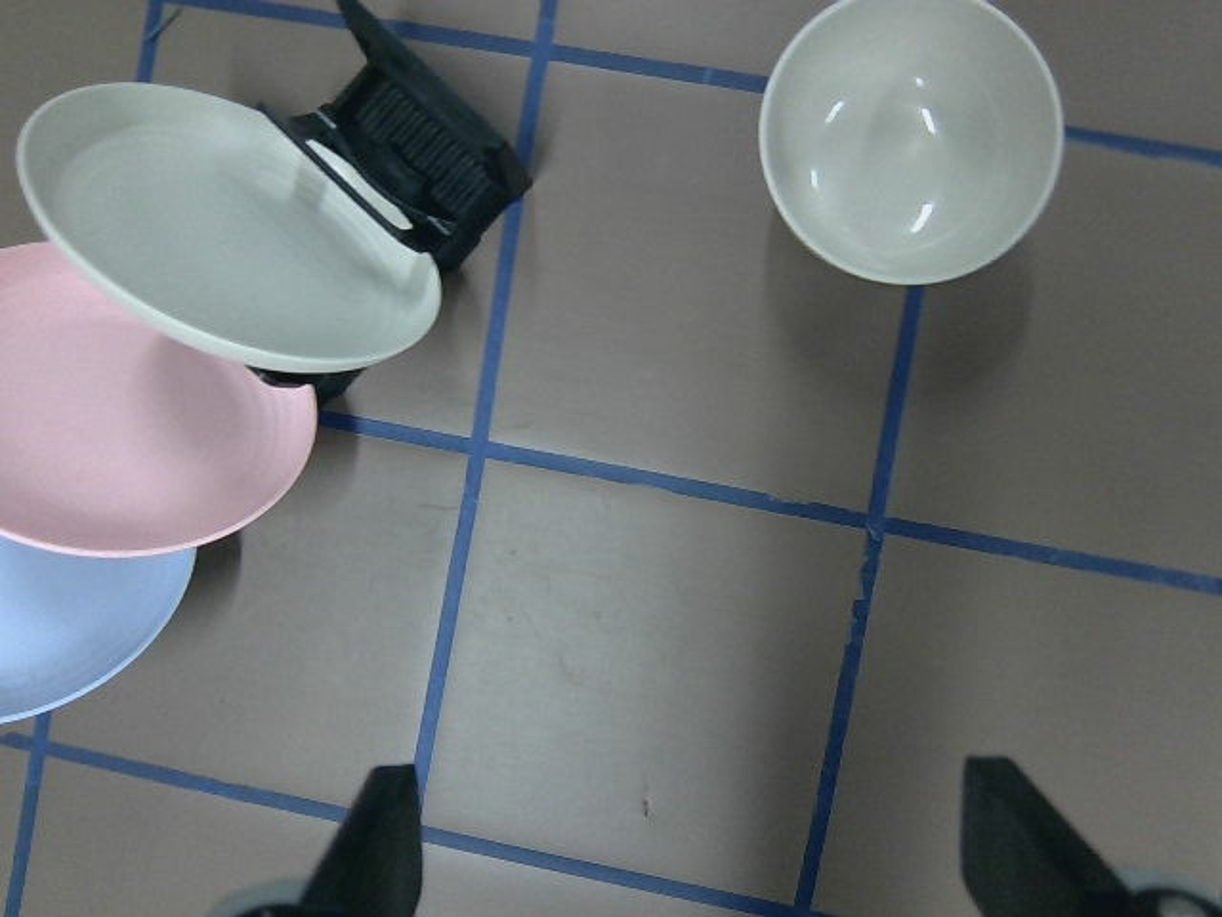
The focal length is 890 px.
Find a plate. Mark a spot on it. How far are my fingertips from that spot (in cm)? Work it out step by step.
Where the fingertips would meet: pixel (684, 779), depth ≈ 16.0 cm
Plate: pixel (167, 190), depth ≈ 45.0 cm
Ahead = object depth - fingertip depth = 45.0 - 16.0 = 29.0 cm
Right of the fingertips ≈ -24.1 cm
Down from the fingertips ≈ -19.6 cm
Total distance = √(ahead² + right² + down²) = √(29.0² + (-24.1)² + (-19.6)²) = 42.5 cm
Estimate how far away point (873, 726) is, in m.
0.526
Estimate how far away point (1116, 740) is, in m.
0.517
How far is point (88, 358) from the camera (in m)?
0.488
